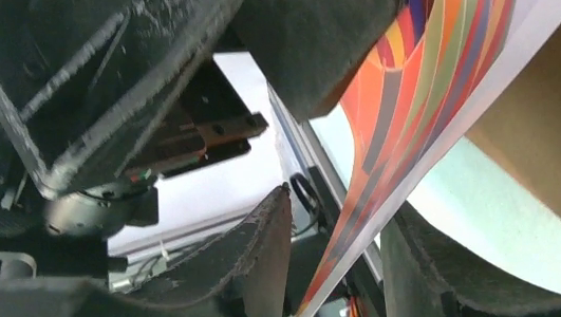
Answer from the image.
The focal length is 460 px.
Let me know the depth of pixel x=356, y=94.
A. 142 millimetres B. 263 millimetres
B
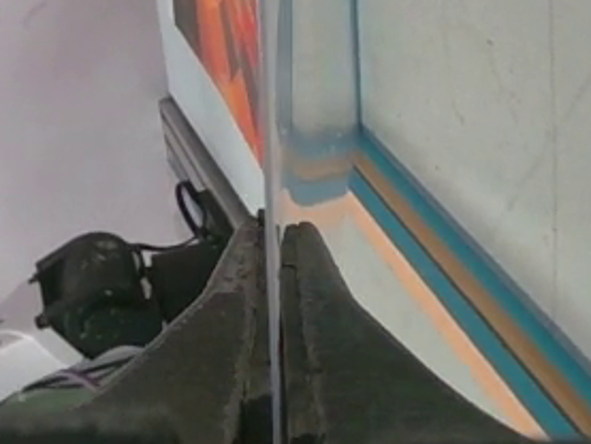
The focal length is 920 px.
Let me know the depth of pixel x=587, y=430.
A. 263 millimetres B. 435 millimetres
A
